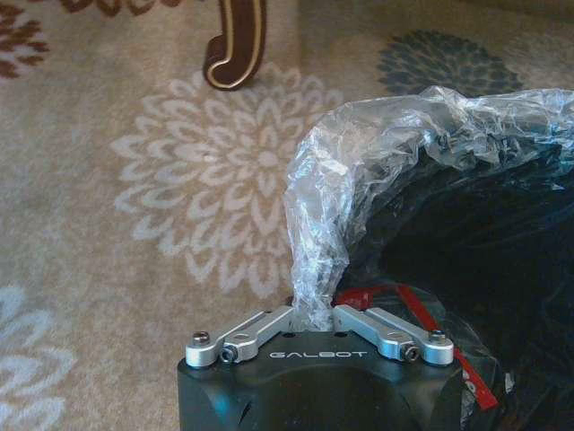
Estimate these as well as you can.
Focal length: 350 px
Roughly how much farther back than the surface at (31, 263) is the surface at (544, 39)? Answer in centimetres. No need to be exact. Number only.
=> 50
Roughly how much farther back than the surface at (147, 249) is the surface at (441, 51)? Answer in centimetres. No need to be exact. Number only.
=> 34
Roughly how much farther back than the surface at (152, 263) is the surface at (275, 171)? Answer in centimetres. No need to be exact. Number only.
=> 11
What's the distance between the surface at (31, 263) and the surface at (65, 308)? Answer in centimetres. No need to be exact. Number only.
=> 7
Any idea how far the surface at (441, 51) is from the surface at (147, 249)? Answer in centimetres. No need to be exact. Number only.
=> 77
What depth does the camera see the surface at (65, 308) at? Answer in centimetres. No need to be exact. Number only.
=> 41
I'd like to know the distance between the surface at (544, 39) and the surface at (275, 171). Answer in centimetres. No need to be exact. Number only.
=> 88
